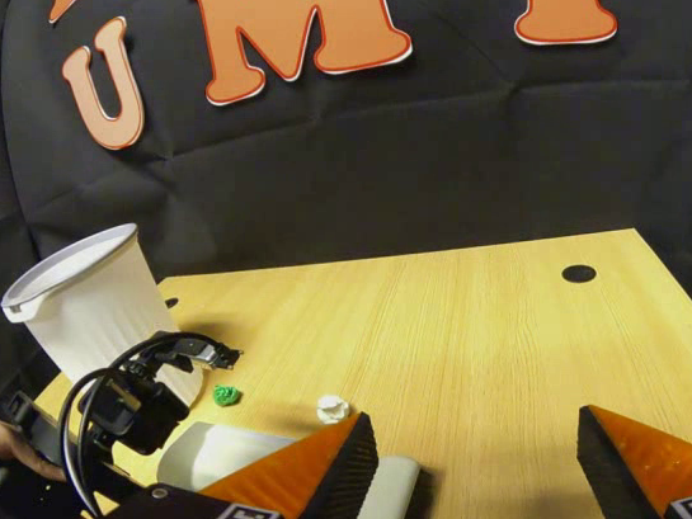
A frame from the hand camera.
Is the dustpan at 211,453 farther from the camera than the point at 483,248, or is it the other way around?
The point at 483,248
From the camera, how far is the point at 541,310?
~470 millimeters
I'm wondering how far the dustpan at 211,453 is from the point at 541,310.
~445 millimeters
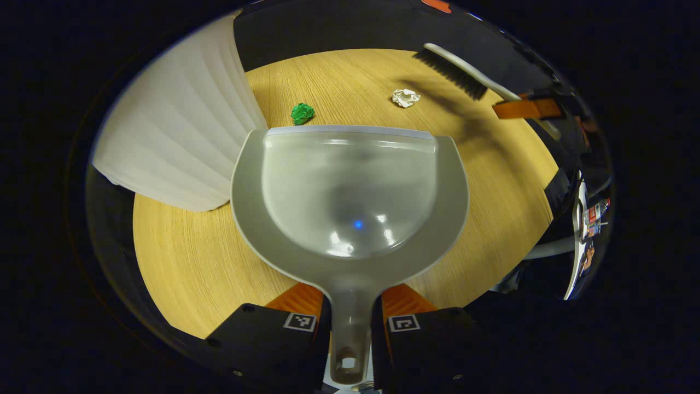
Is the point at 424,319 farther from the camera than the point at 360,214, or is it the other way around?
The point at 360,214
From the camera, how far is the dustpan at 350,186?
~167 millimeters
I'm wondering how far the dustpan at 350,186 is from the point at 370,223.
~44 millimeters
